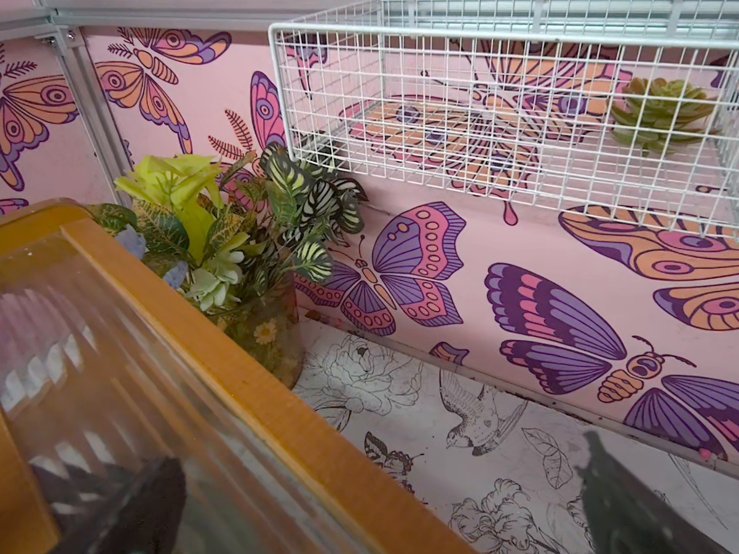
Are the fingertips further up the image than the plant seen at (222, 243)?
No.
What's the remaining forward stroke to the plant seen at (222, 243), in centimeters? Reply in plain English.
Depth-wise, along the approach, the plant seen at (222, 243) lies in front of the fingers by 31.7 cm.
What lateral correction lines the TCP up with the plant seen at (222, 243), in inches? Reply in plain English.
The left/right displacement of the plant seen at (222, 243) relative to the tool tip is 6.4 in to the left.
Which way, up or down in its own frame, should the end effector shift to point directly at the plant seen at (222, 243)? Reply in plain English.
For pointing at the plant seen at (222, 243), the required vertical shift in the gripper frame is down.
